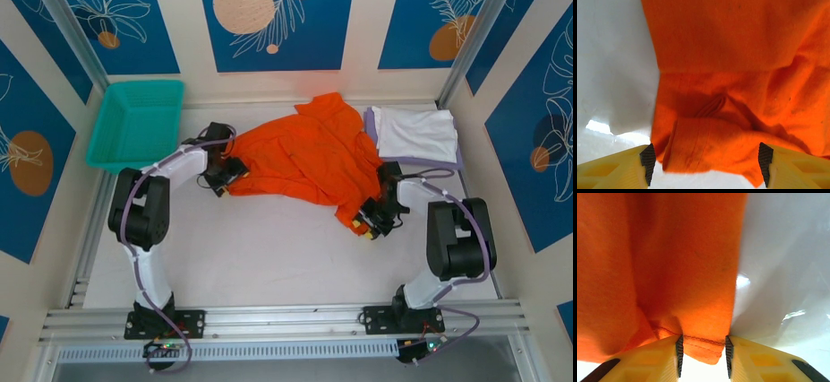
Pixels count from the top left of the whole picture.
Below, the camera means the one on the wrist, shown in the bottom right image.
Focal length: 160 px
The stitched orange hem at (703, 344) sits 0.007 m from the gripper's fingertips.
